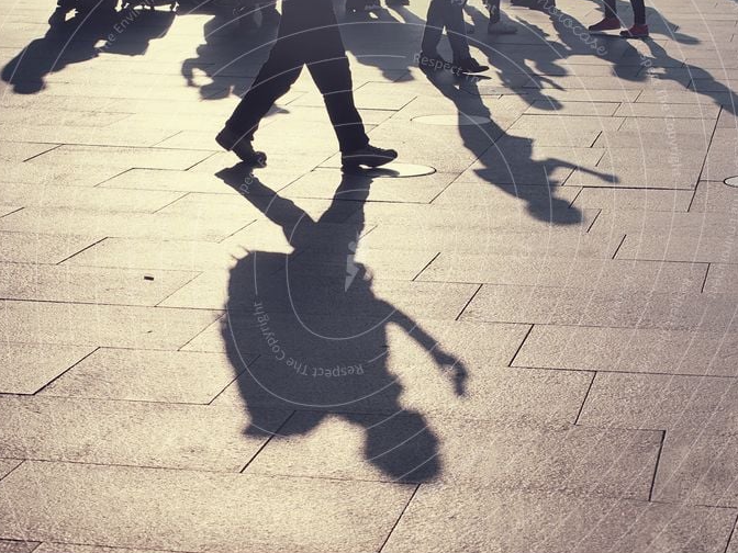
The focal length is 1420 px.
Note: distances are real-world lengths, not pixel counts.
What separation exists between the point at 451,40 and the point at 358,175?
4.03 m

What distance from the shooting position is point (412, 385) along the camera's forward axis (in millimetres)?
5517

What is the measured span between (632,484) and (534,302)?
2.02 meters

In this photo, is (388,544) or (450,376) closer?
(388,544)

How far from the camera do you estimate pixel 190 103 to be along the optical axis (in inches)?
461

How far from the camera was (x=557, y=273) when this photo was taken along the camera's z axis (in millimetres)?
6939

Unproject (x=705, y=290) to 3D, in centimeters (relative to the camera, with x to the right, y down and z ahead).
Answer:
(156, 6, 660)

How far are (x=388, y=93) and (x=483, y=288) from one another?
554 centimetres

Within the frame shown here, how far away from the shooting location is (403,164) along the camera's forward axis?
31.2 feet

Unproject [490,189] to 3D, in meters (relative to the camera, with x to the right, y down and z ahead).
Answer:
(0.75, -0.54, 8.78)

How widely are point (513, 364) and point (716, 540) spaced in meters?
1.69

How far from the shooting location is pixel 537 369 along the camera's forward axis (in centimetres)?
565

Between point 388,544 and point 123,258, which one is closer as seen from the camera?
point 388,544

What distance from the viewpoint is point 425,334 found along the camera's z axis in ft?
20.0

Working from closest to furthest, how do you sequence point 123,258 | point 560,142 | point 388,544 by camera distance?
point 388,544 → point 123,258 → point 560,142

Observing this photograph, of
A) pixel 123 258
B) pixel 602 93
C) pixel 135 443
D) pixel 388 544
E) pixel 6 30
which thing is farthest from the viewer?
pixel 6 30

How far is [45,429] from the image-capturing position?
512 cm

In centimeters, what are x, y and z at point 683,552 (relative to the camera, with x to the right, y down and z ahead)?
(90, 79, 407)

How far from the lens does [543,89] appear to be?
12.1 m

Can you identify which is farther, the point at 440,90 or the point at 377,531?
the point at 440,90

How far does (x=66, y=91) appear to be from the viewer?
40.6 feet

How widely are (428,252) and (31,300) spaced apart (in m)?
2.04

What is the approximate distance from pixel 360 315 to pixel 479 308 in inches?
21.3
